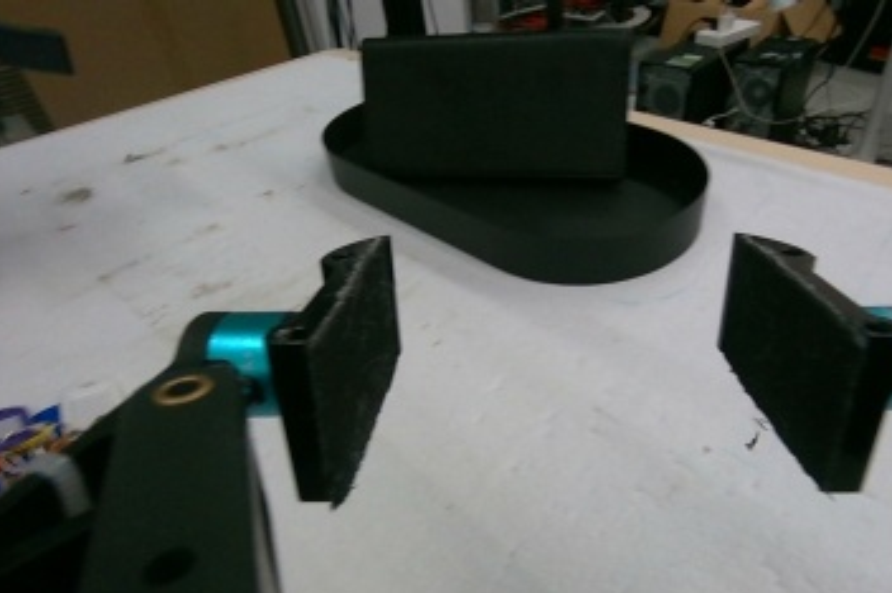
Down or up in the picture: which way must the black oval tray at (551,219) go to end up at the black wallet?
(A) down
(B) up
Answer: (B)
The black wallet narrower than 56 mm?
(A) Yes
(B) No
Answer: (B)
